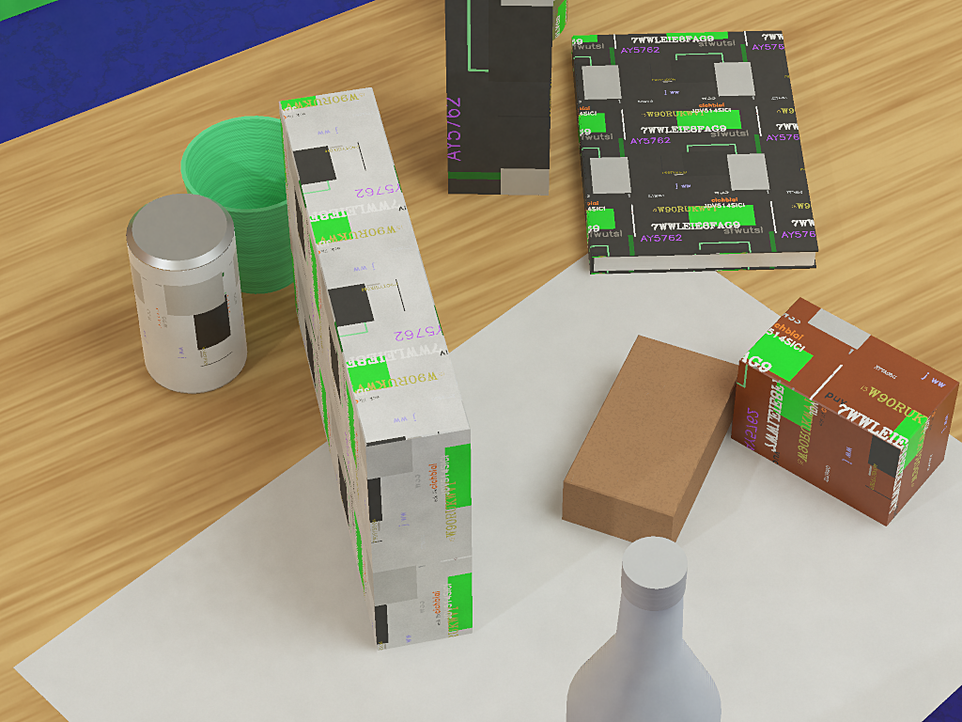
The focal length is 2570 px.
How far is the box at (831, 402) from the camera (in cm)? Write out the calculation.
Physical size ≈ 14.2 cm
Edge pixels: (745, 353), (939, 463)
Apparent size = √((939 - 745)² + (463 - 353)²) = 223 px
Distance from the camera = focal length × physical size / apparent size = 2570 × 14.2 / 223 = 163.7 cm
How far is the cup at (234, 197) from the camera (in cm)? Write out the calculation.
Physical size ≈ 11.3 cm
Edge pixels: (228, 119), (242, 292)
Apparent size = √((242 - 228)² + (292 - 119)²) = 174 px
Distance from the camera = focal length × physical size / apparent size = 2570 × 11.3 / 174 = 166.9 cm
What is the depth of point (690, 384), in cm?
159.6
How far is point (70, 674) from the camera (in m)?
1.499
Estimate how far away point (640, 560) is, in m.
1.176
